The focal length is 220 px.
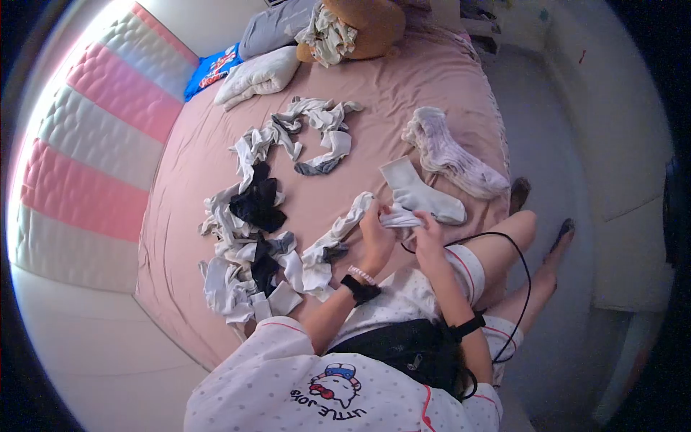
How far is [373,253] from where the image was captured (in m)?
0.41

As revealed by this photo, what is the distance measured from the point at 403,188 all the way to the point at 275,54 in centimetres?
79.7

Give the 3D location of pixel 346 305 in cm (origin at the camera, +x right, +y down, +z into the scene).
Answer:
(0.5, 17.3, 39.0)

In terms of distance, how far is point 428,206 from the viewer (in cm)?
48.9

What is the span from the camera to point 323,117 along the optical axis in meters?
0.61

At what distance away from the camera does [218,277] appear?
0.57m

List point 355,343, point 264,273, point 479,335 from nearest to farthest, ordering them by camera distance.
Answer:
1. point 479,335
2. point 355,343
3. point 264,273

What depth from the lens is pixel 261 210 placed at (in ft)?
2.08

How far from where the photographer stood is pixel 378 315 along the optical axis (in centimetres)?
37.7

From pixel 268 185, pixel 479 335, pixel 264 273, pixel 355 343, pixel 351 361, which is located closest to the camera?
pixel 351 361

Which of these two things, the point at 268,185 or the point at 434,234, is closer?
the point at 434,234

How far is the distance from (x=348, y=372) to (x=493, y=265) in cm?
34.6

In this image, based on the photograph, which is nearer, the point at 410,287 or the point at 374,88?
the point at 410,287

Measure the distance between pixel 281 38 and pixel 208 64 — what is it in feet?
2.33

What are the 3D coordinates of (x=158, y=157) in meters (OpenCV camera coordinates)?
(-1.183, -0.358, 1.014)

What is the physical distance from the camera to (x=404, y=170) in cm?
52.2

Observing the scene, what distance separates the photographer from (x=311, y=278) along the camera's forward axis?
0.53 metres

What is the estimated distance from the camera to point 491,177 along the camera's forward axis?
15.92 inches

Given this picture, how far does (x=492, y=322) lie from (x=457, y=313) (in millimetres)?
140

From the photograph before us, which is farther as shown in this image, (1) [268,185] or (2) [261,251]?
(1) [268,185]

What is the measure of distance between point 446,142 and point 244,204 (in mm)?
588

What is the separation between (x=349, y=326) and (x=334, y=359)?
0.546ft

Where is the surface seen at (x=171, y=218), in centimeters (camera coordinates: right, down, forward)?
(-82.9, 2.7, 82.8)
